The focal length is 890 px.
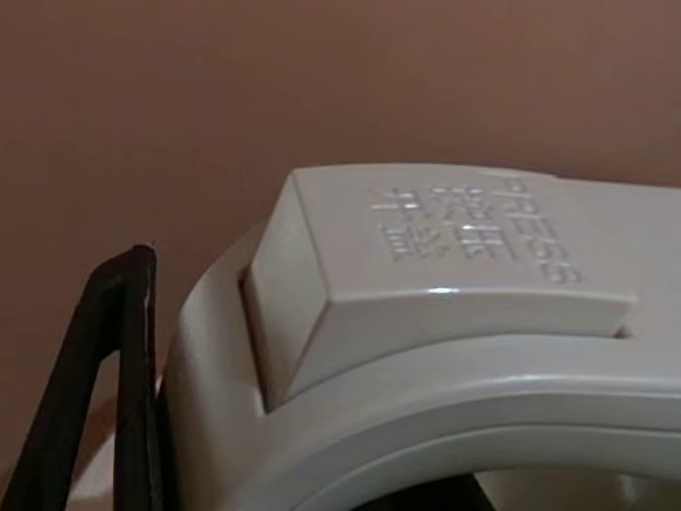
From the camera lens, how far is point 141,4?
15.30 inches

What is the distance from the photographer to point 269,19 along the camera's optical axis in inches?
15.74

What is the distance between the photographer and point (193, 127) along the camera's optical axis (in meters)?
0.439

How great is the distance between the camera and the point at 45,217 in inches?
18.56

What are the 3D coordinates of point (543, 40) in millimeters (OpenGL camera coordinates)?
(84, 92, -418)

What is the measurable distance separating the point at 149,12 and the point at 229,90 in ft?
0.177

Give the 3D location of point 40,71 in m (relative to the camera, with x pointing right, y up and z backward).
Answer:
(-0.140, 0.087, -0.408)

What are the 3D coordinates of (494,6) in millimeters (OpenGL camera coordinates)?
(62, 103, -403)

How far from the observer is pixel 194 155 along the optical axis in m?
0.449

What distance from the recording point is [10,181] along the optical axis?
452 mm

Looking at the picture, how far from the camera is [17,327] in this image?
535mm

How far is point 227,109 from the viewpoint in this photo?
43.3 cm

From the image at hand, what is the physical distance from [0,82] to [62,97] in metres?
0.030

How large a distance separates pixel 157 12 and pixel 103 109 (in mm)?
59

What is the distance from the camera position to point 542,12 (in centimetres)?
40.7
